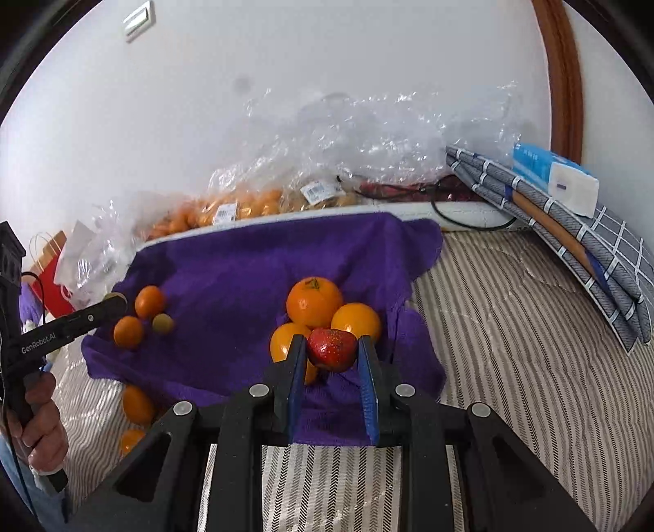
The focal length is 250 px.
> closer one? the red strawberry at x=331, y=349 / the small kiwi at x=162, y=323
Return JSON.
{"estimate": "red strawberry"}
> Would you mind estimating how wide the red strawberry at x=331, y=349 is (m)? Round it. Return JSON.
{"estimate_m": 0.02}
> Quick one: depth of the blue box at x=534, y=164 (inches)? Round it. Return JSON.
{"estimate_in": 9}
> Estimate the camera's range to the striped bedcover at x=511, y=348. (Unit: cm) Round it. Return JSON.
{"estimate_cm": 15}
